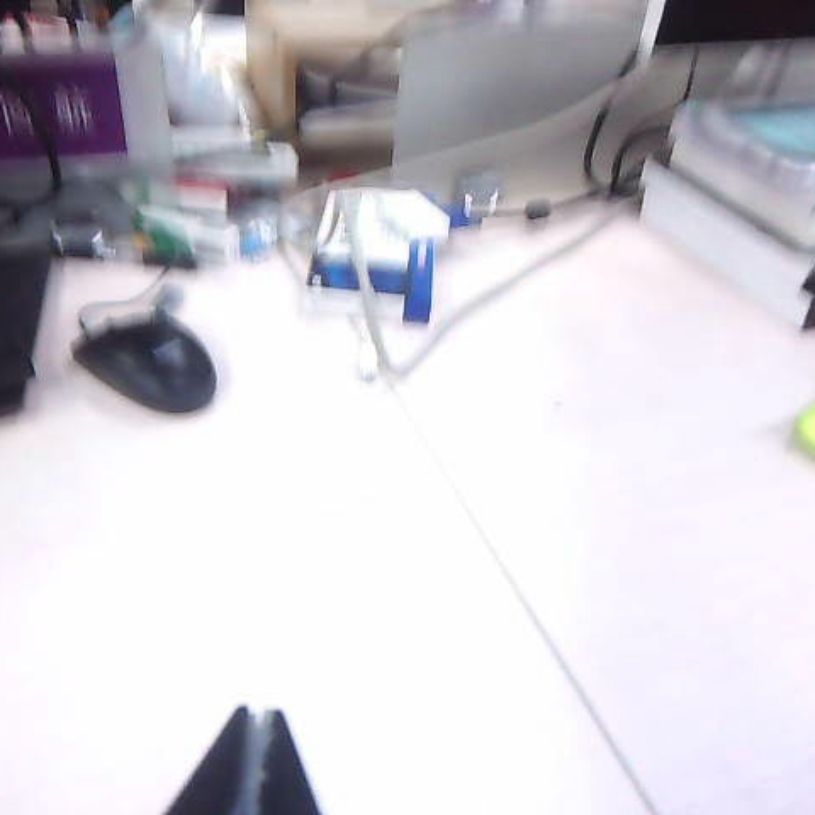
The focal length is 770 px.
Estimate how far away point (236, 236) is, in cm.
63.6
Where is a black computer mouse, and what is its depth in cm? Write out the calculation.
Location: (151, 357)
Opposite edges: (109, 326), (206, 403)
Apparent size = √((206 − 109)² + (403 − 326)²) = 124 px
True size ≈ 8.3 cm
Depth = focal length × true size ÷ apparent size = 770 × 8.3 ÷ 124 = 51.5 cm
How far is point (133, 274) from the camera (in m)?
0.622
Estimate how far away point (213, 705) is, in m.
0.332
